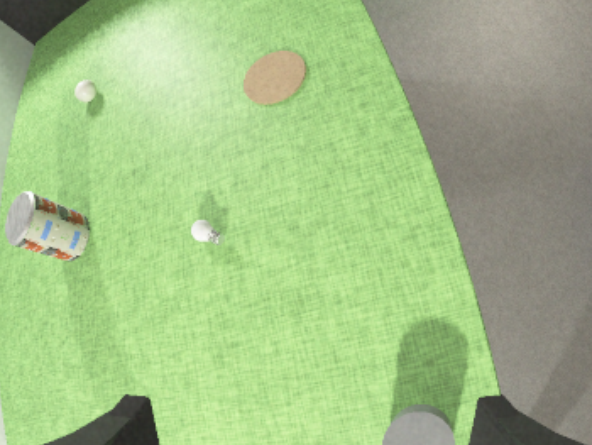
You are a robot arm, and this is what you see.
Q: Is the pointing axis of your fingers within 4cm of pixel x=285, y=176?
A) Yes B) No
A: B
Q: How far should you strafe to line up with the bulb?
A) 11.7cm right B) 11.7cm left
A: B
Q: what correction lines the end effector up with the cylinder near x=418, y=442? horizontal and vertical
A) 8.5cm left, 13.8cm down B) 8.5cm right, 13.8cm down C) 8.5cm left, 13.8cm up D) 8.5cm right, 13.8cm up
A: B
